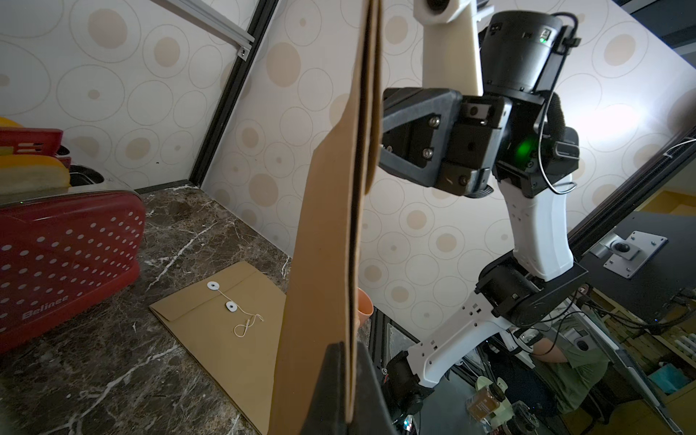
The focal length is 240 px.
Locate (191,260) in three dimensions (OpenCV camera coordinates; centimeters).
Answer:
(-35.0, 9.2, 55.6)

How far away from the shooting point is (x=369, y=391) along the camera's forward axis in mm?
70

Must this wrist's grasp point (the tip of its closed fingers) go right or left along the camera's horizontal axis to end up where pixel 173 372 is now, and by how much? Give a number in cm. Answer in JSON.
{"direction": "left", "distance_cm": 26.8}

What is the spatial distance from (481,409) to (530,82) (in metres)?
0.815

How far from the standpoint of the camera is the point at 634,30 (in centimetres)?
53.8

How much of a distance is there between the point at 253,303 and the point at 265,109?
1.727 feet

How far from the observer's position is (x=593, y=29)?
550mm

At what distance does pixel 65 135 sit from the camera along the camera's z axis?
44.2 cm

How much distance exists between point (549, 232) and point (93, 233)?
590 mm

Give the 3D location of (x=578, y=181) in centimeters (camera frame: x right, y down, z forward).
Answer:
(60.7, -8.9, 63.3)

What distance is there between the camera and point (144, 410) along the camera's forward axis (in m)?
0.329

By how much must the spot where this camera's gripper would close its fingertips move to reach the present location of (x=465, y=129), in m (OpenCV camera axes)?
(0.089, -0.111, 0.084)

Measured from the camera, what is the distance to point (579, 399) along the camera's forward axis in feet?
4.240

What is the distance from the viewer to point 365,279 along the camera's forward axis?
2.715 feet

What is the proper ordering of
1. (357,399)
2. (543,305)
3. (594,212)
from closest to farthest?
(357,399) < (543,305) < (594,212)

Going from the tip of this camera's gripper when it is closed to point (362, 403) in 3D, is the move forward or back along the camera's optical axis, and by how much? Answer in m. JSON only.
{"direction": "back", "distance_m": 0.031}

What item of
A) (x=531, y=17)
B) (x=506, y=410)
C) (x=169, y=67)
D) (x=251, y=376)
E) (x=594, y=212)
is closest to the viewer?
(x=531, y=17)

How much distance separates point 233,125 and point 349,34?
0.427 meters

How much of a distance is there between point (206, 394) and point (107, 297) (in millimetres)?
219

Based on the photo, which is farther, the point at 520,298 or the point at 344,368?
the point at 520,298

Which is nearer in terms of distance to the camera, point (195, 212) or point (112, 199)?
point (112, 199)

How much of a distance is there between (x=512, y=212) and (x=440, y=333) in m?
0.275

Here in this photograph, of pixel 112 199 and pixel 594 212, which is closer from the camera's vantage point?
pixel 112 199

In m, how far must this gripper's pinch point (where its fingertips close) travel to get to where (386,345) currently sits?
0.712

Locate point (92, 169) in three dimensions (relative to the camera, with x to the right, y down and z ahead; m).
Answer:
(-0.349, -0.063, 0.335)

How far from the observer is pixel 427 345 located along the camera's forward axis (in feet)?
1.613

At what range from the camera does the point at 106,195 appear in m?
0.319
